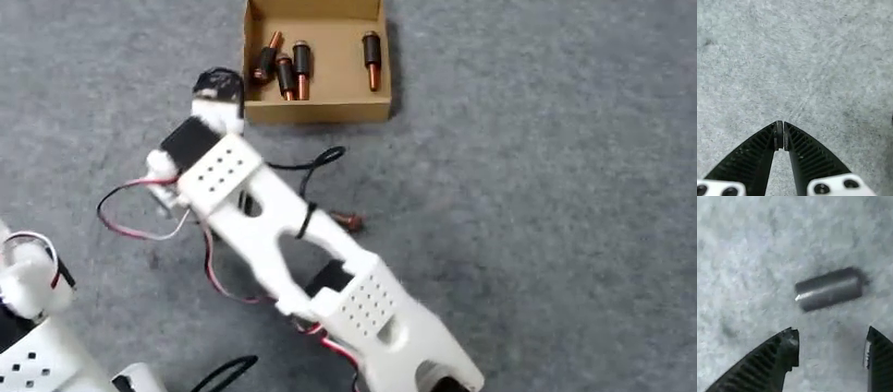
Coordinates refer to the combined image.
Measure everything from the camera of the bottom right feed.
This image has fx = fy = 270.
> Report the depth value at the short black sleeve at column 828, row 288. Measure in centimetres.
15.6 cm
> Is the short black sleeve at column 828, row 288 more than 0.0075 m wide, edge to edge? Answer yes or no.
Yes
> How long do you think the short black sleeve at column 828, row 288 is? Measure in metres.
0.044 m
